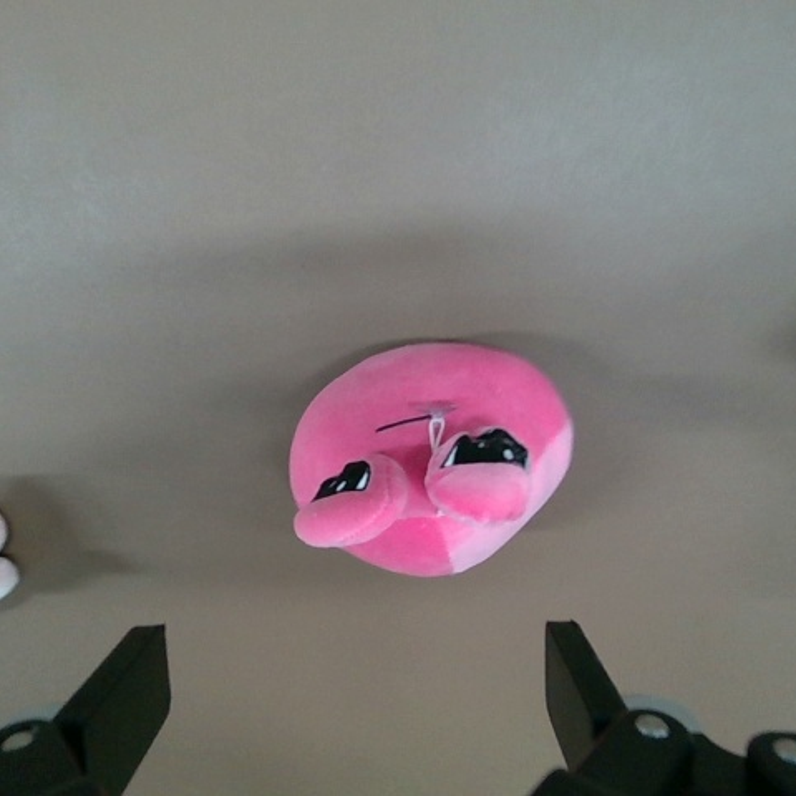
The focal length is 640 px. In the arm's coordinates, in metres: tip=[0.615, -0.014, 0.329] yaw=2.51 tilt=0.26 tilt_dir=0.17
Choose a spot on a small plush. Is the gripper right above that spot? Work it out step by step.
Small plush: at (431, 448)
Where the gripper would land: (446, 390)
Offset right in the image ≈ -0.003 m
Offset up in the image ≈ -0.022 m
Image right, in the arm's axes = (cos(yaw), sin(yaw)) = (cos(2.51), sin(2.51)) = (-0.807, 0.590)
Image up, in the arm's axes = (-sin(yaw), cos(yaw)) = (-0.590, -0.807)
Move = offset right · image right + offset up · image up = -0.003 · (-0.807, 0.590) + (-0.022) · (-0.590, -0.807) = (0.015, 0.016) m
Goal = tip + move = (0.615, -0.014) + (0.015, 0.016) = (0.630, 0.002) m
Distance to move = √(0.015² + 0.016²) = 0.022 m
Lined up (within 0.02 m)? 0.022 ≥ 0.02, so no
